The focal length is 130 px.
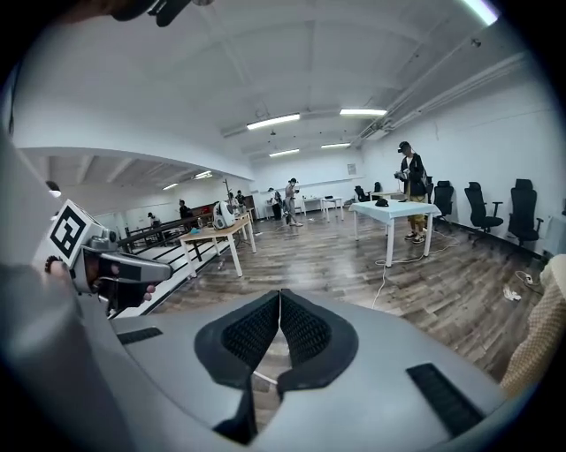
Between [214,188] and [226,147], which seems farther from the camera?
[214,188]

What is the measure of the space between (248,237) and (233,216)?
2153mm

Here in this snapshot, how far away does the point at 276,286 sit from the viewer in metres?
1.629

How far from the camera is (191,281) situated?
1.925 meters

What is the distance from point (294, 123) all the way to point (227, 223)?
4.533 meters

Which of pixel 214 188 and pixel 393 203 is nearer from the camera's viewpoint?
pixel 393 203

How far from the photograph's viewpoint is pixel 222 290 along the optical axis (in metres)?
1.663

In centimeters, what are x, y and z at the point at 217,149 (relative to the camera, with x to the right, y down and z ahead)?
(-192.8, -222.6, 351.7)

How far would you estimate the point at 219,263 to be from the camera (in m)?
2.396

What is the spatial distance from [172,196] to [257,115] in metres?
6.564

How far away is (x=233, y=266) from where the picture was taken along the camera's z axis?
7.749 ft

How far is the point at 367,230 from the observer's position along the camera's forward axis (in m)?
3.058

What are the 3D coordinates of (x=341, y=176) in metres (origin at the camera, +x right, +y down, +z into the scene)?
(3.455, -2.664, 6.945)

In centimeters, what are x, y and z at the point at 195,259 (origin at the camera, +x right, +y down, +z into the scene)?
(-185.5, 81.2, 257.3)

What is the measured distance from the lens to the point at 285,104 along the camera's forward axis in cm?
311.6

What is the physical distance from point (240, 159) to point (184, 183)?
3750 millimetres

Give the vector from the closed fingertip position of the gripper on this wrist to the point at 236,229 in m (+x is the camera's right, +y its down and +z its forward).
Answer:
(-0.703, 0.060, 1.967)

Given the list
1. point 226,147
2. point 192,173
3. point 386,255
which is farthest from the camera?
point 192,173

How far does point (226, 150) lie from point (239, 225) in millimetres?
3458

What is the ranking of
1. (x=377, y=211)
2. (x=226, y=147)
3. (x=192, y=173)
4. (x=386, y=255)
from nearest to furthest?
1. (x=377, y=211)
2. (x=386, y=255)
3. (x=226, y=147)
4. (x=192, y=173)

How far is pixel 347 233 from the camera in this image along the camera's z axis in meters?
3.177

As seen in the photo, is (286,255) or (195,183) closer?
(286,255)

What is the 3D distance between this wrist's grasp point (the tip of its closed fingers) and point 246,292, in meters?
1.745

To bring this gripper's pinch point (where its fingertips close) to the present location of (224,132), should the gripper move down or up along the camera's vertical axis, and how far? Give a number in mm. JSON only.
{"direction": "up", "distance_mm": 3151}

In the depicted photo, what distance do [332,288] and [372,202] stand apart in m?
1.803

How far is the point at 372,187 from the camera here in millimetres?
6052

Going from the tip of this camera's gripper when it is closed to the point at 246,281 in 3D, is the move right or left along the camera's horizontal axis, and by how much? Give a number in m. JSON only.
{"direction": "left", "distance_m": 0.502}
